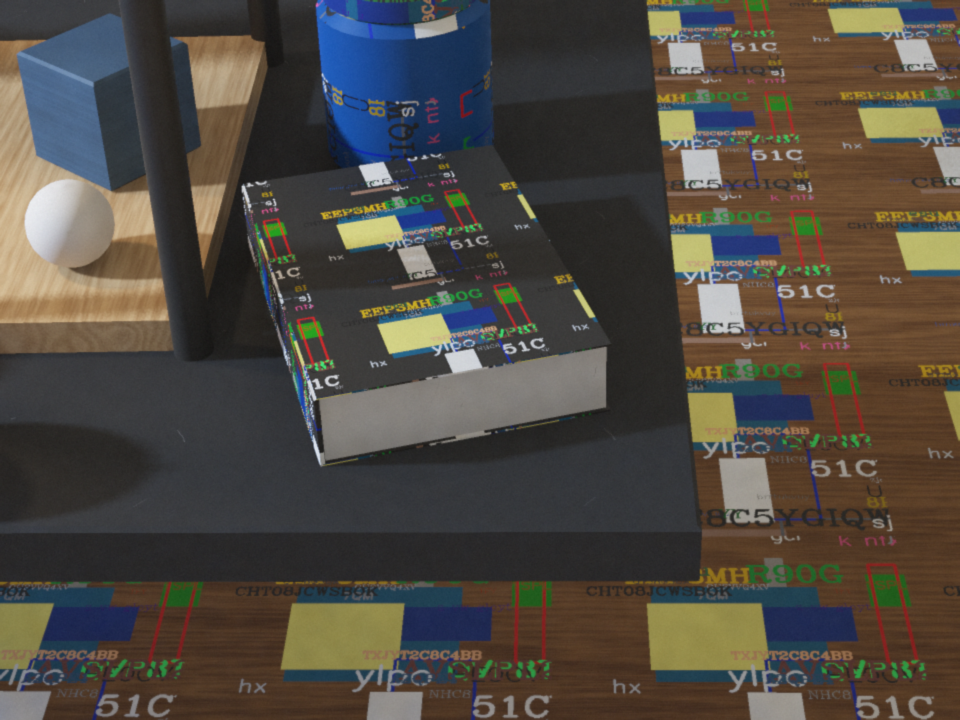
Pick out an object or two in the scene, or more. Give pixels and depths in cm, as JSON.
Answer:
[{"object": "block", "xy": [95, 102], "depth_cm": 87.9}]

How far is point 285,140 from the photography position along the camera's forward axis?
38.78 inches

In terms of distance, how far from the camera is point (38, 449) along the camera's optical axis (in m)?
0.762

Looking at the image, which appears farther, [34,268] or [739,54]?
[739,54]

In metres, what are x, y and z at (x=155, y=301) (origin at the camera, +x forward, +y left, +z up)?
(0.824, 0.149, 0.027)

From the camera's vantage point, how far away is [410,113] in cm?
90.7

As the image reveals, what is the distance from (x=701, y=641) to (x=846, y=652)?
131 mm

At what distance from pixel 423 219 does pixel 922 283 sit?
1400 millimetres

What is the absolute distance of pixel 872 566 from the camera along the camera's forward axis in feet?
5.646

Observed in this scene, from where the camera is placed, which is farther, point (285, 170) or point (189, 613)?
point (189, 613)

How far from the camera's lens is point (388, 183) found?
0.870 metres

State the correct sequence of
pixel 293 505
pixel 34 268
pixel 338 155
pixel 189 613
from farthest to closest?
pixel 189 613 > pixel 338 155 > pixel 34 268 > pixel 293 505

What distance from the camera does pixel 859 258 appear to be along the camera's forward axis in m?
2.177

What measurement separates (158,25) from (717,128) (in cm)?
181.1

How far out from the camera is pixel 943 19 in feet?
8.959

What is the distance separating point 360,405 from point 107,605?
1043 mm

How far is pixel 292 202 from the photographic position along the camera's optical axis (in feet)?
2.814

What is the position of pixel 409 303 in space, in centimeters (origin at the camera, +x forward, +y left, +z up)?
(78.2, 3.1, 2.5)
